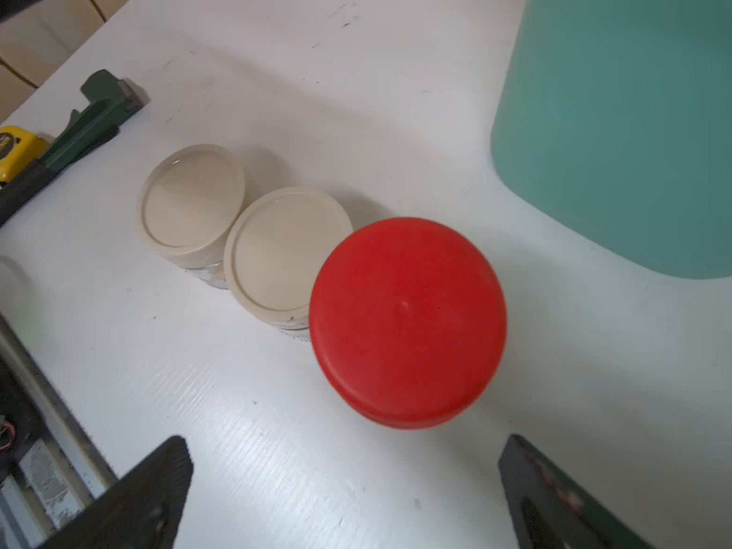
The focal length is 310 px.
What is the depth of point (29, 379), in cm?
26.7
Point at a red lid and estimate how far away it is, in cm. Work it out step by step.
Location: (406, 322)
Edges: (337, 392), (479, 251)
Span in pixels = sqrt((479 - 337)**2 + (392 - 251)**2) = 200 px
True span ~ 7.7 cm
Distance = focal length * true span / span in pixels = 310 * 7.7 / 200 = 11.9 cm
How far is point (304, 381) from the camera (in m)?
0.23
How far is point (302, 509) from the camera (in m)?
0.20
